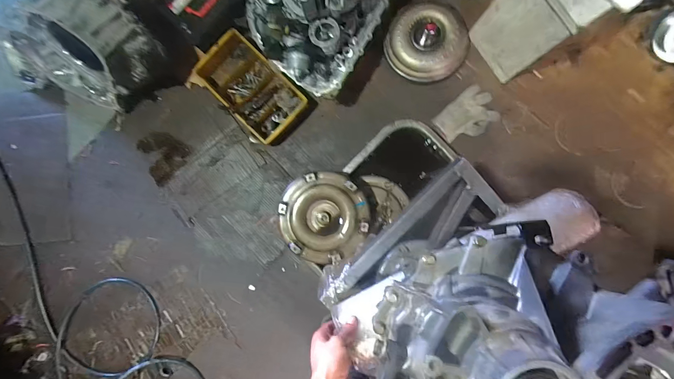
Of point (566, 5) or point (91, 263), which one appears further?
point (91, 263)

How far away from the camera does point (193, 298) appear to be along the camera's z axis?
110.9cm

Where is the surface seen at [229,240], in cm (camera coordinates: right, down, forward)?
(-38.6, 18.1, 109.0)

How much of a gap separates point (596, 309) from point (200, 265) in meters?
1.09

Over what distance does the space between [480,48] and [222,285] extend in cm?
119.5

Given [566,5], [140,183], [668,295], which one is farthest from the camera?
[140,183]

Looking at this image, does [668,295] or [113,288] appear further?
[113,288]

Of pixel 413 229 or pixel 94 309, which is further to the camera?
pixel 94 309

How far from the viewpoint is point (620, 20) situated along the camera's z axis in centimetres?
100.0

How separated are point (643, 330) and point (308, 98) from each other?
97.2 cm

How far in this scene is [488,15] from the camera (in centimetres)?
91.2

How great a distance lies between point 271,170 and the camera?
3.545 feet

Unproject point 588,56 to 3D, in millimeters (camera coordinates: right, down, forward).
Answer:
(830, -438, 1005)

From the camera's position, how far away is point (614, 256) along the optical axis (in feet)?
3.06

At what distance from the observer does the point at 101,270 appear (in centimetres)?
122.4

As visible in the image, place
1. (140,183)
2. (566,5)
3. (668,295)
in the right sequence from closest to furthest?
(566,5), (668,295), (140,183)

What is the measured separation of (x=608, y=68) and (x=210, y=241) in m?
1.45

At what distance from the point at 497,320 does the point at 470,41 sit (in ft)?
3.15

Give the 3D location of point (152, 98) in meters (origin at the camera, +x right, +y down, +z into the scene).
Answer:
(-0.686, -0.340, 1.135)

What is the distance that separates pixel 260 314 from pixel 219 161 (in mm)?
560

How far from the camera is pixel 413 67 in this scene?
98.0 cm

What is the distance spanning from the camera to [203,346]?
3.587 feet

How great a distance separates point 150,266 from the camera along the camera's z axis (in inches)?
44.13
